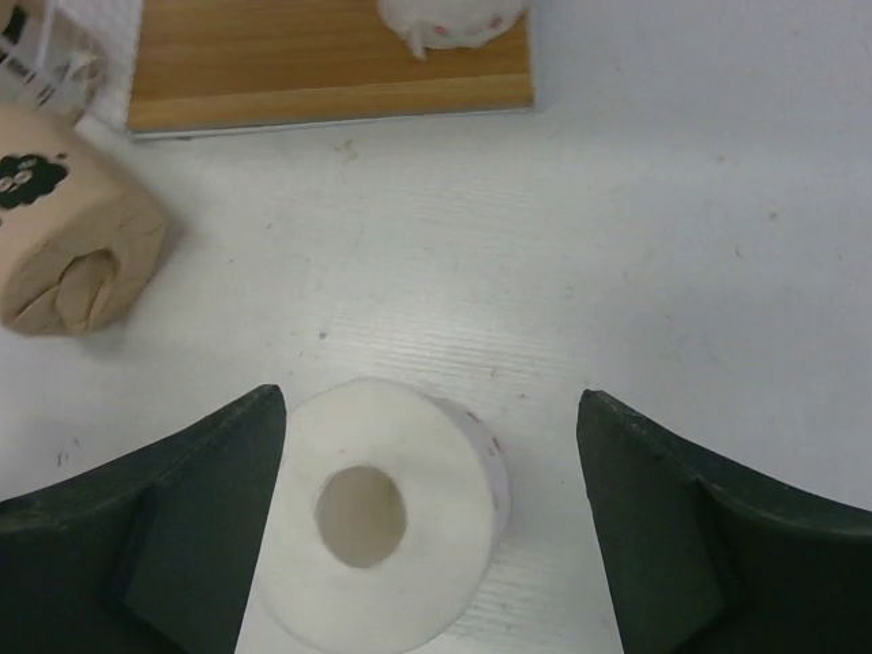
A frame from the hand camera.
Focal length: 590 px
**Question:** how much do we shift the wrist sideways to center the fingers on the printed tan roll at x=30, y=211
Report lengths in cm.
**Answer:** left: 22.2 centimeters

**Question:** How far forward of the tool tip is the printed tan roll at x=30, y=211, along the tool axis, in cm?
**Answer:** 17.4 centimeters

